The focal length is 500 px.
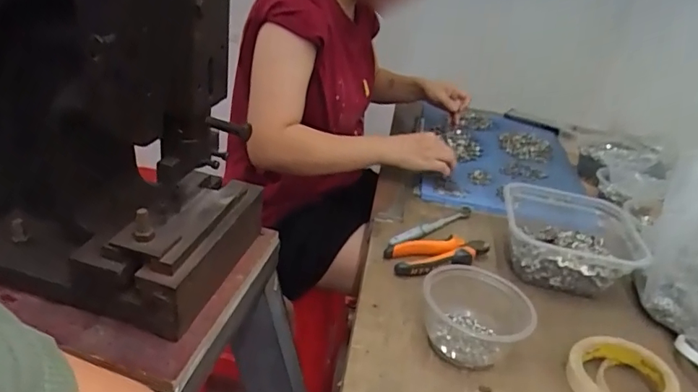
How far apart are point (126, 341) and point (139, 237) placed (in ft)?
0.381

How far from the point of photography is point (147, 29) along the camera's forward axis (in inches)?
17.76

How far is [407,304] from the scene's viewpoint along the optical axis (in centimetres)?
58.7

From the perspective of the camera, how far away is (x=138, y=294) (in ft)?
1.716

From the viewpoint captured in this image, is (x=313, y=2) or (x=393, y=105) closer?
(x=313, y=2)

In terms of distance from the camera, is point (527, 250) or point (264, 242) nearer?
point (527, 250)

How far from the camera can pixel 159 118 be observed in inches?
20.41

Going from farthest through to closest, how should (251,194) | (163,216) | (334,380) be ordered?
(334,380) → (251,194) → (163,216)

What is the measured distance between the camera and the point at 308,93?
831mm

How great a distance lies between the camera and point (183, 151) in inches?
21.35

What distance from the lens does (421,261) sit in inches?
25.85

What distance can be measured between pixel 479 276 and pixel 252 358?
458mm

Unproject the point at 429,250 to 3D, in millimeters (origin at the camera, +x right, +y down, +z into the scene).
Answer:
(109, 73, 674)

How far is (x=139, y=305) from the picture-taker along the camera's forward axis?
20.73 inches

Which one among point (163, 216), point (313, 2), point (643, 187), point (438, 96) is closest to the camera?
point (163, 216)

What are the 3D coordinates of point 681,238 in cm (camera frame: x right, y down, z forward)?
(41.8, 5.4, 63.3)

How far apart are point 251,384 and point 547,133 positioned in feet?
2.659

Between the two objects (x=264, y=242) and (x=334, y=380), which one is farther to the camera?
(x=334, y=380)

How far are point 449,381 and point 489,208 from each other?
382mm

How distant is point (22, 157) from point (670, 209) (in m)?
0.763

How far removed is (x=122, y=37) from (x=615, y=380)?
1.995ft

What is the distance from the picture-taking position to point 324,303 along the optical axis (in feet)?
4.517

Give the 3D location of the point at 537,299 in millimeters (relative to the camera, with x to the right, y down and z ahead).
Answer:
(250, 137, 662)
